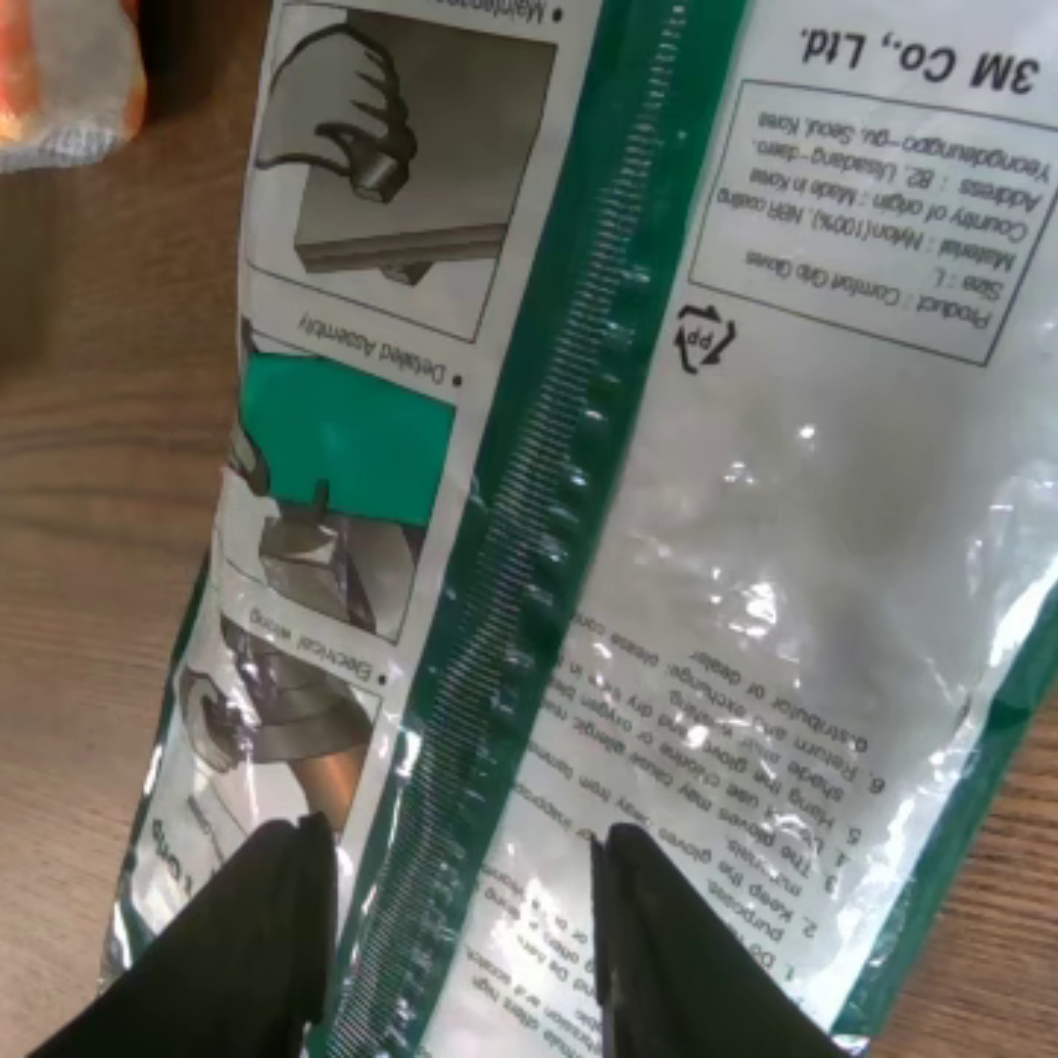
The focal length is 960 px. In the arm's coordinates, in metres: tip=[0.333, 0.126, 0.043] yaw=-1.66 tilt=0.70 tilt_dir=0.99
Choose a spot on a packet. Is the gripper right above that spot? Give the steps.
Packet: pixel (24, 74)
Spot straight below the gripper: (617, 759)
Gap right in the picture: about -0.099 m
Gap up in the picture: about 0.101 m
Picture right, in the arm's axes = (cos(yaw), sin(yaw)) = (cos(-1.66), sin(-1.66)) = (-0.089, -0.996)
Picture up, in the arm's axes = (-sin(yaw), cos(yaw)) = (0.996, -0.089)
Move = gap right * picture right + gap up * picture up = -0.099 * (-0.089, -0.996) + 0.101 * (0.996, -0.089) = (0.109, 0.090) m
New position = tip + move = (0.333, 0.126) + (0.109, 0.090) = (0.442, 0.216) m
Length of the move = sqrt(0.109^2 + 0.090^2) = 0.141 m
Lined up (within 0.02 m)? 0.141 >= 0.02, so no
